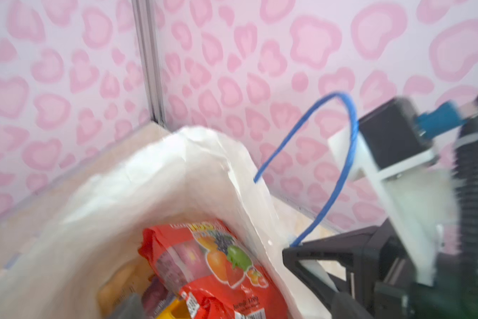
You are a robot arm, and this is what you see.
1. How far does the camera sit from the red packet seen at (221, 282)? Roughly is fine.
From the lens, the red packet seen at (221, 282) is about 25 centimeters away.
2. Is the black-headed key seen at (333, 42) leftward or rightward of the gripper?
There isn't a black-headed key in this view.
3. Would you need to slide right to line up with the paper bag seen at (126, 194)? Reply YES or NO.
NO
